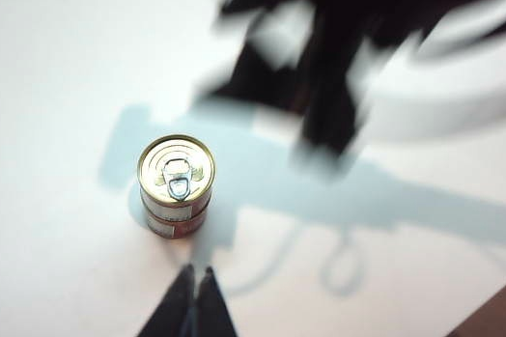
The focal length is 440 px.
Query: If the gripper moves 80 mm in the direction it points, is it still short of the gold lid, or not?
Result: yes
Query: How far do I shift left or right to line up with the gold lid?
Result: 40 mm to the left
